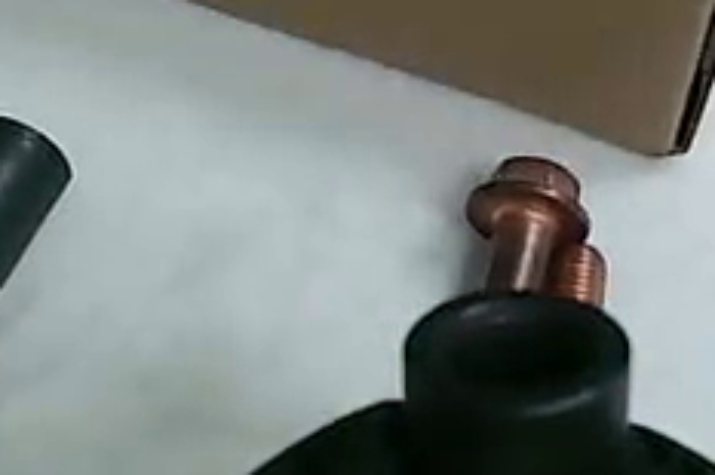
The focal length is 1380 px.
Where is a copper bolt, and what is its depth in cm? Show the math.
Position in the image: (526, 206)
Edge pixels: (482, 235), (583, 209)
Size in the image = sqrt((583 - 482)**2 + (235 - 209)**2) = 104 px
True size ~ 1.8 cm
Depth = focal length * true size / size in the image = 1380 * 1.8 / 104 = 23.9 cm
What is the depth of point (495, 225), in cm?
23.1
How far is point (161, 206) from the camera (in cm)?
23.6
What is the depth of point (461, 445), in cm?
11.8
